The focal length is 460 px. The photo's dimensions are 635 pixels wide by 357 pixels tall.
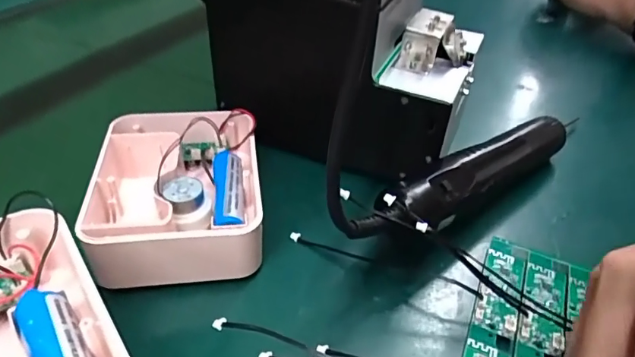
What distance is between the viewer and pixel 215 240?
247 millimetres

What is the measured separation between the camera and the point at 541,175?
0.36 m

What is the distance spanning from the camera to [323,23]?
0.969 ft

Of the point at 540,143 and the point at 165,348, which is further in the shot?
the point at 540,143

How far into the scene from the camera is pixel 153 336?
244 millimetres

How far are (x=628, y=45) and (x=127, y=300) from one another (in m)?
0.62

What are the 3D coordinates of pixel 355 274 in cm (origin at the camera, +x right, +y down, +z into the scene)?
(2.3, 5.8, 28.1)

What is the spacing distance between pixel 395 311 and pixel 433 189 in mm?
74

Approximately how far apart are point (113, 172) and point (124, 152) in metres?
0.02

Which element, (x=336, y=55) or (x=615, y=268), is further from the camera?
(x=336, y=55)

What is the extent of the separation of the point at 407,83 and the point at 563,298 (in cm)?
17.2

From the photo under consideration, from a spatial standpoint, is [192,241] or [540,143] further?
[540,143]

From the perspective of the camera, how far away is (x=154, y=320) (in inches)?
9.85

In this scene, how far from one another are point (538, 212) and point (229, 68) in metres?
0.25

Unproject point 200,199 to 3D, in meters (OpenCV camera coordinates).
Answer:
(-0.071, 0.013, 0.283)

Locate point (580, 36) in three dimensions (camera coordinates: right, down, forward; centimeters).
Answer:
(35.5, -19.2, 62.2)

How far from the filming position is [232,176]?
30.1 cm

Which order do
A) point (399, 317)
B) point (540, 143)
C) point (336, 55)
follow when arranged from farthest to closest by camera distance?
point (540, 143)
point (336, 55)
point (399, 317)

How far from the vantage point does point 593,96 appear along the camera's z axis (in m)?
0.52

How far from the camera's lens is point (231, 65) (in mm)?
346

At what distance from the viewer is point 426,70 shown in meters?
0.33

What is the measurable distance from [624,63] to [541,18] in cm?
12.7

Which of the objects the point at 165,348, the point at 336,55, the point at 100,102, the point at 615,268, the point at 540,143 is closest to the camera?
the point at 615,268
